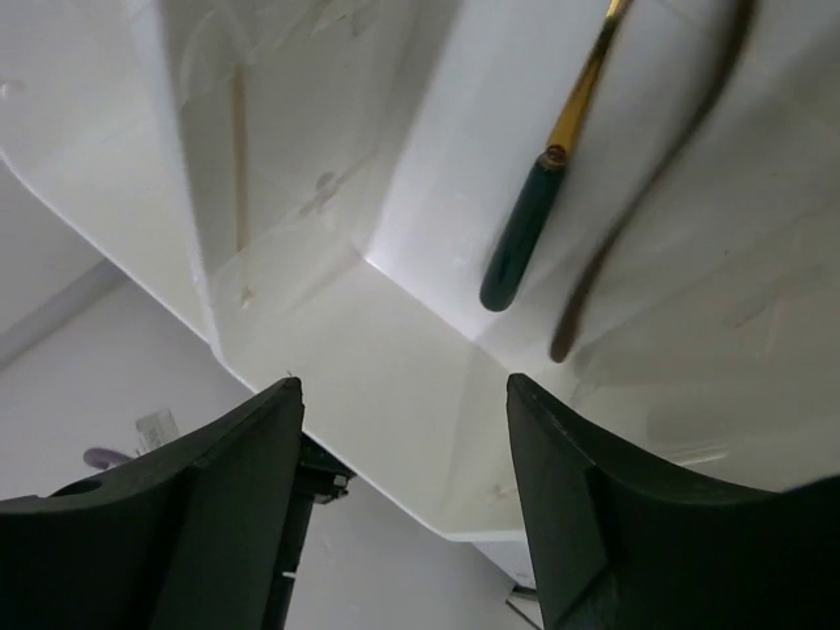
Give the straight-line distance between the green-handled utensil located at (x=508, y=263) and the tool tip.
2.9 inches.

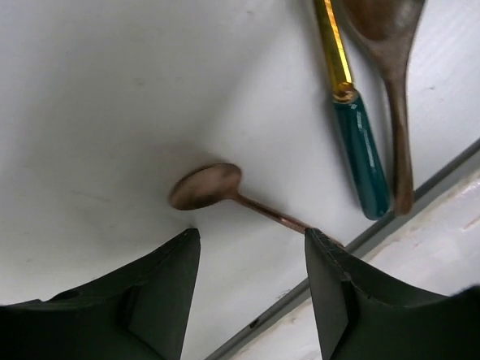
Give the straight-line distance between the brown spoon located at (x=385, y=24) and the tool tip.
3.9 inches.

